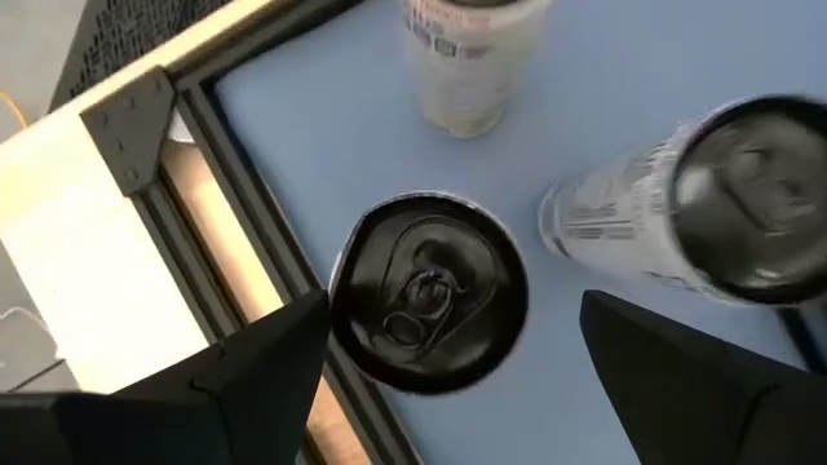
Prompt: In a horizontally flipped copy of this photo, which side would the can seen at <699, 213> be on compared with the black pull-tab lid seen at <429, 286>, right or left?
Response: left

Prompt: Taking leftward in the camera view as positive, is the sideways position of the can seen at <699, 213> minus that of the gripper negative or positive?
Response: negative

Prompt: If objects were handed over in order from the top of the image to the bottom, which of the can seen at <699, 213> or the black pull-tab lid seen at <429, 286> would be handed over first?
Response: the can

